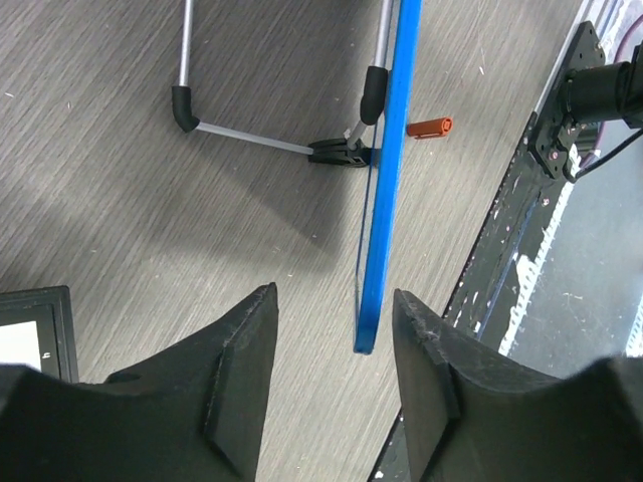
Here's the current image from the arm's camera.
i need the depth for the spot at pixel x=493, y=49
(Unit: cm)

~43.1 cm

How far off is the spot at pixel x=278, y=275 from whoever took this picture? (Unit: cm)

~31.3 cm

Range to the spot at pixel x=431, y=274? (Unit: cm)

~40.7 cm

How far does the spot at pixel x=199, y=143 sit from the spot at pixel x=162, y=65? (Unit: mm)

~48 mm

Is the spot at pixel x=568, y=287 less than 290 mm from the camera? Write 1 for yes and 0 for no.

0

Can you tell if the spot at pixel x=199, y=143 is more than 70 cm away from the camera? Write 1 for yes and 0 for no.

0

